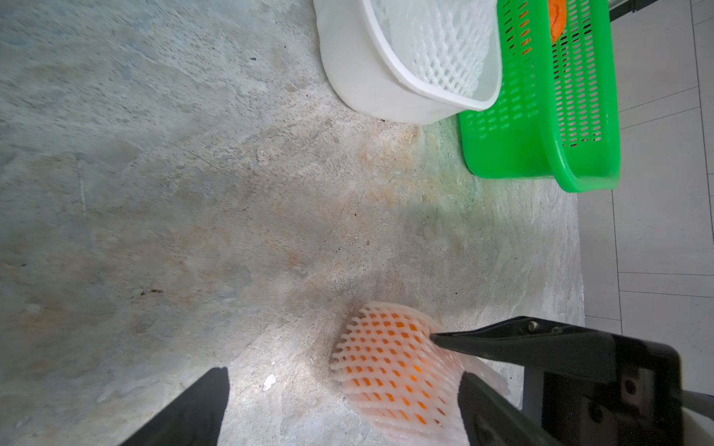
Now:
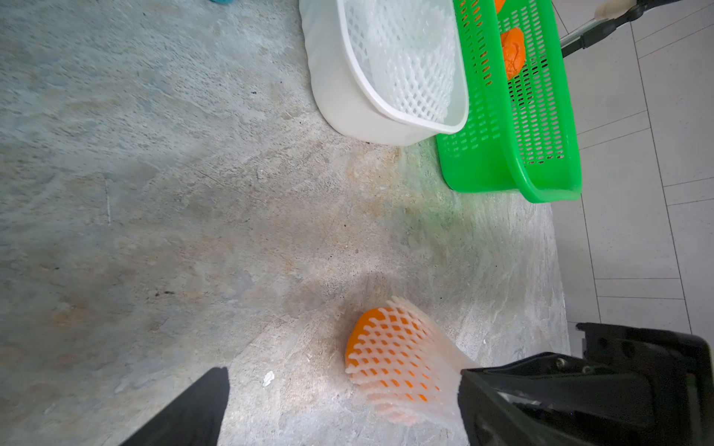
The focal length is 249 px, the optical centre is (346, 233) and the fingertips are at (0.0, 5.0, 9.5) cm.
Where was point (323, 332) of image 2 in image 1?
[329, 331]
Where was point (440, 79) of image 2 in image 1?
[474, 42]
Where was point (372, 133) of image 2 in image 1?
[389, 109]
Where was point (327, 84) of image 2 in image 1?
[338, 49]
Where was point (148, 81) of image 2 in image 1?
[126, 41]
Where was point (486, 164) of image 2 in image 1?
[515, 147]
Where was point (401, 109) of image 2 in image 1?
[424, 79]
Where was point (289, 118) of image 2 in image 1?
[295, 90]
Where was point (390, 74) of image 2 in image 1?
[414, 36]
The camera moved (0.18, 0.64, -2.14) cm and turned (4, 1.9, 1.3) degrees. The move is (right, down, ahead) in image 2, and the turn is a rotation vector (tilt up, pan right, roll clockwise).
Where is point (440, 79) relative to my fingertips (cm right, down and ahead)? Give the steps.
Match in image 1: (474, 42)
Lens distortion: small, but non-square pixels can throw off triangulation
Estimated depth ≈ 21.7 cm
Right of the camera ≈ 8.2 cm
Down from the camera ≈ -12.6 cm
Offset = (right, down, depth) - fingertips = (8.2, -12.6, 21.7) - (0.0, 5.0, 9.5) = (8.2, -17.6, 12.2) cm
Between the fingers? no
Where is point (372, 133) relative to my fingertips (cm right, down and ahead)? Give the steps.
Match in image 1: (389, 109)
Lens distortion: small
Without the rotation = (389, 109) rotated by (-4, -1.9, -1.3) degrees = (377, 130)
Disparity in x = 377 - 372 = 5 px, too small to triangulate
Estimated depth ≈ 21.6 cm
Right of the camera ≈ 2.2 cm
Down from the camera ≈ -8.1 cm
Offset = (right, down, depth) - fingertips = (2.2, -8.1, 21.6) - (0.0, 5.0, 9.5) = (2.2, -13.1, 12.1) cm
Between the fingers? no
